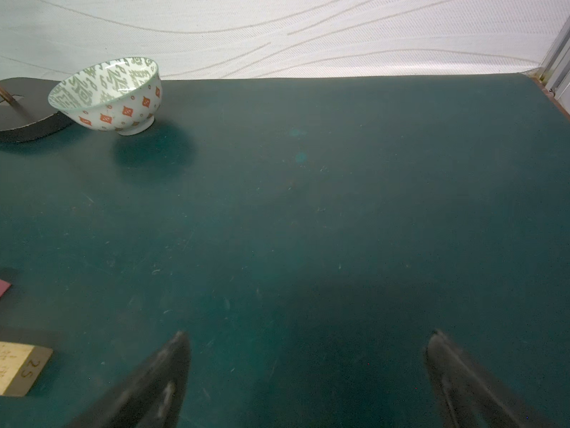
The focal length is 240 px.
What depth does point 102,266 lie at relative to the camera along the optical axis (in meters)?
0.217

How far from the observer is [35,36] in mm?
448

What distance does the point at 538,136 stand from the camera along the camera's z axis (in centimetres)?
25.5

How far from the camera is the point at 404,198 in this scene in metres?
0.224

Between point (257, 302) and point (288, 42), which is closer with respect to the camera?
point (257, 302)

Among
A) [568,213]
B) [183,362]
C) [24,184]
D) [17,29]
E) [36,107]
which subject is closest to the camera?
[183,362]

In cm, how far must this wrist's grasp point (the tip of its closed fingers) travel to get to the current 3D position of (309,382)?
7.2

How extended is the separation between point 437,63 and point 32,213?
1.809 feet

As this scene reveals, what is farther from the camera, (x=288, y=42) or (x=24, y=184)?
(x=288, y=42)

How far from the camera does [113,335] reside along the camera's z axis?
0.180 meters

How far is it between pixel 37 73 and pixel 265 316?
66.1cm

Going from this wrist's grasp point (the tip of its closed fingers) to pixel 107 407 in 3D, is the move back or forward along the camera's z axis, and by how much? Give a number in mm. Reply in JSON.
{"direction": "back", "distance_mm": 24}

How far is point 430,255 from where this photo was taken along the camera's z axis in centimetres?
18.7

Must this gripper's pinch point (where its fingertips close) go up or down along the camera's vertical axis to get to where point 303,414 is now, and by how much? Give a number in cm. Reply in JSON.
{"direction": "down", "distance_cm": 5.9}

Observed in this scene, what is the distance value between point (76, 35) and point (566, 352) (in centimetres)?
70.7

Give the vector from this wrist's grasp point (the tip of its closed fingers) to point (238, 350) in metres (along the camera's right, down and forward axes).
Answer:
(-0.038, 0.036, 0.069)

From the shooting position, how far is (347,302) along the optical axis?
17.4cm

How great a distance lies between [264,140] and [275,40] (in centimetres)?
18.9

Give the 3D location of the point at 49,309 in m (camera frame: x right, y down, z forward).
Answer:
(-0.182, 0.069, 0.199)

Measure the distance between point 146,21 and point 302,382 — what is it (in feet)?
1.677

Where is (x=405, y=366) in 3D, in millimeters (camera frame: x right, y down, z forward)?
(76, 89, 147)

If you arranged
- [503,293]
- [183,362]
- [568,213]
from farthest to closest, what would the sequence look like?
[568,213] → [503,293] → [183,362]

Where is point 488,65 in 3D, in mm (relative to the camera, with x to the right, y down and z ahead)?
(311, -212, 342)

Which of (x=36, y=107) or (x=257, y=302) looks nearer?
(x=257, y=302)

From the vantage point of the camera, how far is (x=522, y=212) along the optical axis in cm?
20.0

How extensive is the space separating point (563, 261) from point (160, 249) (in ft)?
1.079

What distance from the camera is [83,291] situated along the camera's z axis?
8.03 inches
